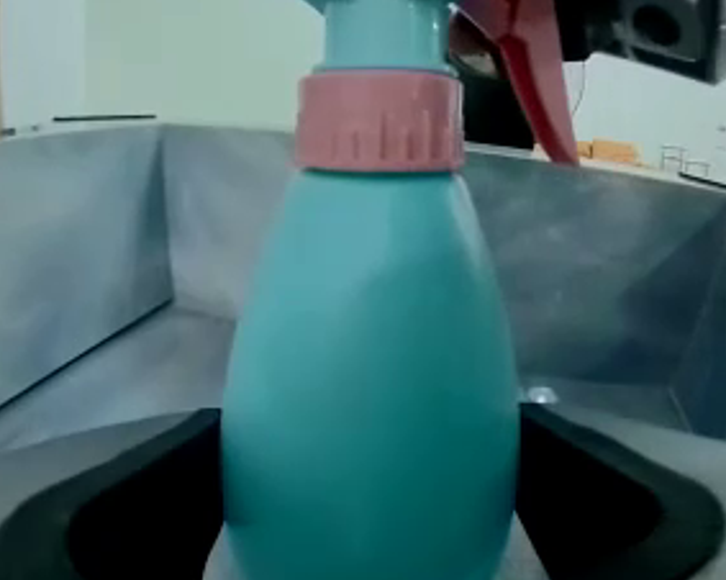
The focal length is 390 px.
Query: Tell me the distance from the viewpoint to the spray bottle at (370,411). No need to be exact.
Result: The spray bottle at (370,411) sits about 0.08m away.
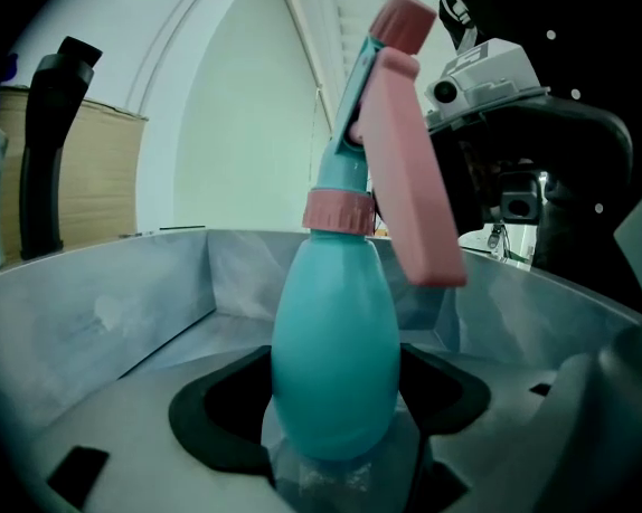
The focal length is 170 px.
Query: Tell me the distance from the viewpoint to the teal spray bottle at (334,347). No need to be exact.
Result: The teal spray bottle at (334,347) sits about 0.06m away.
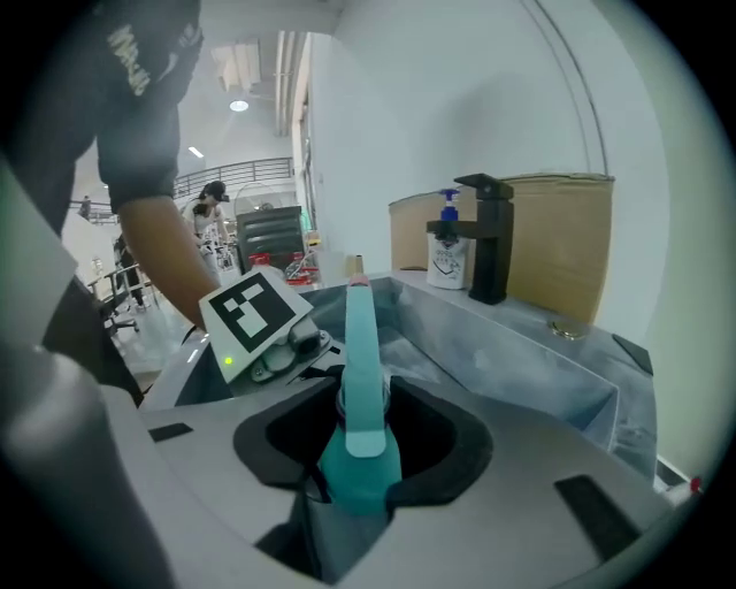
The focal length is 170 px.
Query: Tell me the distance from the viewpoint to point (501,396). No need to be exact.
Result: Point (501,396) sits about 0.17m away.
